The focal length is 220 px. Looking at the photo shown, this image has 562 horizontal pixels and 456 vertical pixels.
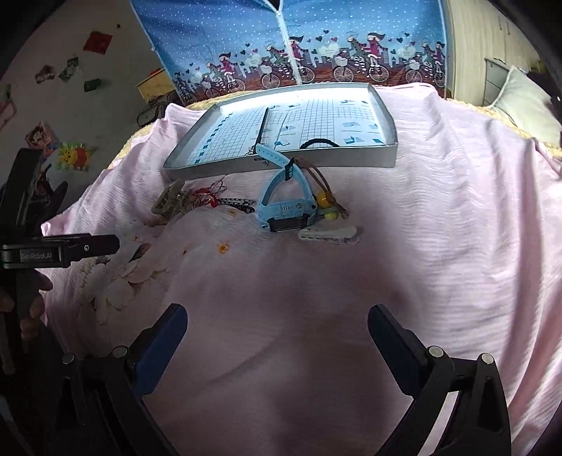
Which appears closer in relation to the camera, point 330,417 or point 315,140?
point 330,417

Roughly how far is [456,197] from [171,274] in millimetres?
301

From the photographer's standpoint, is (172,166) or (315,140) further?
(172,166)

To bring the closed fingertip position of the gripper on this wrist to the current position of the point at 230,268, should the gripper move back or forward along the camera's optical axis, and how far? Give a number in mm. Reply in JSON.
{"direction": "forward", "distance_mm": 47}

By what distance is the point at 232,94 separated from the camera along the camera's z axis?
0.524 m

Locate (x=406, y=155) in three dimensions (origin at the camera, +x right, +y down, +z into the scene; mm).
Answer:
(165, -114, 223)

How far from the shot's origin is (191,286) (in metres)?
0.168

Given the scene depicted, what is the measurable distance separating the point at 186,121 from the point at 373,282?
1.743 ft

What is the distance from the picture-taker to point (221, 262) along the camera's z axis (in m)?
0.179

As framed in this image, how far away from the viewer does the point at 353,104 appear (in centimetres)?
32.1

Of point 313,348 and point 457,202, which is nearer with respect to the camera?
point 313,348

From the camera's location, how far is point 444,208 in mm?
168

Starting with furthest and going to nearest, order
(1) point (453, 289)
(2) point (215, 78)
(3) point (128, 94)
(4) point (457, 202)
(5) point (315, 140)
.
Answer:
(3) point (128, 94), (2) point (215, 78), (5) point (315, 140), (4) point (457, 202), (1) point (453, 289)

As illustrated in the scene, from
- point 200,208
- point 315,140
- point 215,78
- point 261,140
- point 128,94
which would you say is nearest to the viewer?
point 200,208

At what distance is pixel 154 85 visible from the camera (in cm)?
107.5

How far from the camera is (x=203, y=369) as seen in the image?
0.131 meters

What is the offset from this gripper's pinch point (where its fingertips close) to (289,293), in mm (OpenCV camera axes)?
(8, 0, 29)

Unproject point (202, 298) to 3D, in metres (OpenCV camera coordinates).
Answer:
(-0.060, 0.043, 0.161)

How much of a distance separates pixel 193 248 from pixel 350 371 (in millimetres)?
168

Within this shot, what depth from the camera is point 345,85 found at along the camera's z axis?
33.0cm

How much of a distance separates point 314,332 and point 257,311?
44 millimetres

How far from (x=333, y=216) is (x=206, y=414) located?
0.653 feet

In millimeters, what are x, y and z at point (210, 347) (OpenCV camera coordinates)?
(-50, 75, 140)

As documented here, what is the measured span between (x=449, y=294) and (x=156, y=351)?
0.621 ft

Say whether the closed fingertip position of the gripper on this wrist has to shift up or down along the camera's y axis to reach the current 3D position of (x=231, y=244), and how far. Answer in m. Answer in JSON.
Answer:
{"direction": "up", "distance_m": 0.036}

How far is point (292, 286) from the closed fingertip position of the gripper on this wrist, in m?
0.035

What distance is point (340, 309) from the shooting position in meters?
0.143
